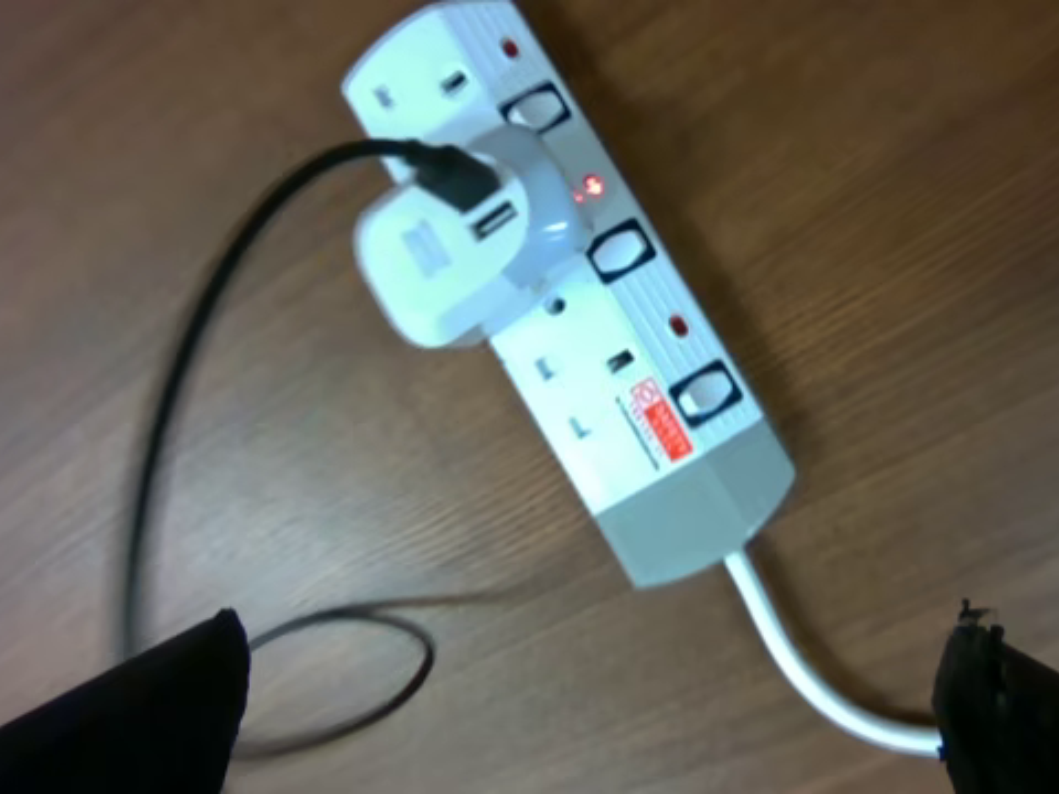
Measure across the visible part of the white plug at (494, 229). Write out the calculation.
Real size ≈ 6.7 cm
Edge pixels: (378, 301), (566, 186)
Size in pixels = √((566 − 378)² + (301 − 186)²) = 220 px
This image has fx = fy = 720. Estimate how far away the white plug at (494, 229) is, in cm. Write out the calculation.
Distance from the camera = focal length × real size / size in pixels = 720 × 6.7 / 220 = 21.9 cm
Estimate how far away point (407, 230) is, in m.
0.209
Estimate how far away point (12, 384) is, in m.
0.320
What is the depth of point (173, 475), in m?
0.304
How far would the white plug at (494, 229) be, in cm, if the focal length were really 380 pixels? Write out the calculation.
Distance from the camera = focal length × real size / size in pixels = 380 × 6.7 / 220 = 11.6 cm
